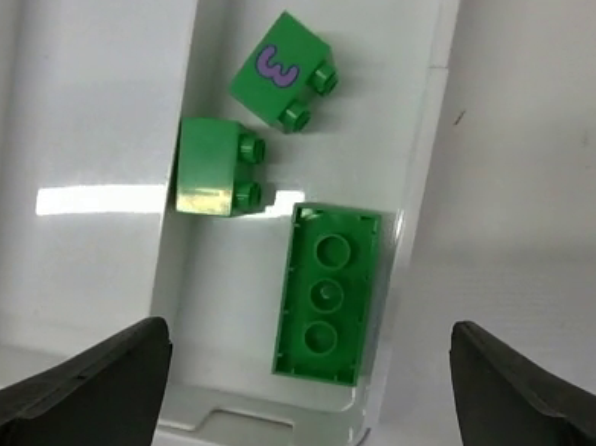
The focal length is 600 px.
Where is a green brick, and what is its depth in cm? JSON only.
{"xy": [333, 259], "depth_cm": 21.6}
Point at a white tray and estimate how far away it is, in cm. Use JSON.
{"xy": [6, 232], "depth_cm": 23.6}
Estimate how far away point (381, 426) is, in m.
0.236
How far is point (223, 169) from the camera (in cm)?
19.5
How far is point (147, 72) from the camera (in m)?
0.225
